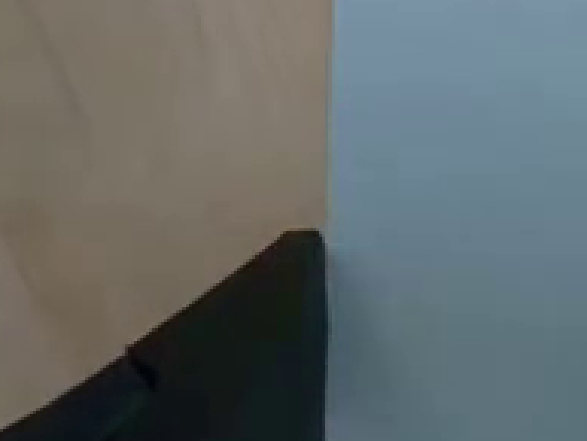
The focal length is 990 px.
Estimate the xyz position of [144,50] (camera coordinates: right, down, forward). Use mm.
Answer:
(-28, -33, 195)

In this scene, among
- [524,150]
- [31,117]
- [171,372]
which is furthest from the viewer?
[31,117]

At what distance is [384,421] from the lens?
0.104m

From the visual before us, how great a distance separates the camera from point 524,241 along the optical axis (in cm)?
10.0

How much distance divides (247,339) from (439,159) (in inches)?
1.22

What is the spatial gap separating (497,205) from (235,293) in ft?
0.093

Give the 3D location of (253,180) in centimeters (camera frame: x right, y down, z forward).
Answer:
(-0.7, -0.8, 19.3)

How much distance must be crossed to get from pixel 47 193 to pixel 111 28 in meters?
0.033

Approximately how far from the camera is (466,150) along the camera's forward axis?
0.101 metres

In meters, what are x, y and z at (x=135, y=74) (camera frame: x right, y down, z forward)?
(-0.030, -0.028, 0.195)

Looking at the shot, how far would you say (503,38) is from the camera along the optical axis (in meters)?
0.099

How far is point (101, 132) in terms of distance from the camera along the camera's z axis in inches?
7.70

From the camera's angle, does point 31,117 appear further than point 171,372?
Yes

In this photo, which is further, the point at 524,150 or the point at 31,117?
the point at 31,117

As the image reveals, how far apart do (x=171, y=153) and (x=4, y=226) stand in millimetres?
34

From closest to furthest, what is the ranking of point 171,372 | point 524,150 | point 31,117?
point 171,372 → point 524,150 → point 31,117

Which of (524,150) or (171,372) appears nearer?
(171,372)

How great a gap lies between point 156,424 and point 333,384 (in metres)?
0.037

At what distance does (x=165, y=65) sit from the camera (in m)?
0.194

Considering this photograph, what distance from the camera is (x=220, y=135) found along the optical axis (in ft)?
0.634

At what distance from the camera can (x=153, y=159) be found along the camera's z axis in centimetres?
19.4

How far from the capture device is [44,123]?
197 mm
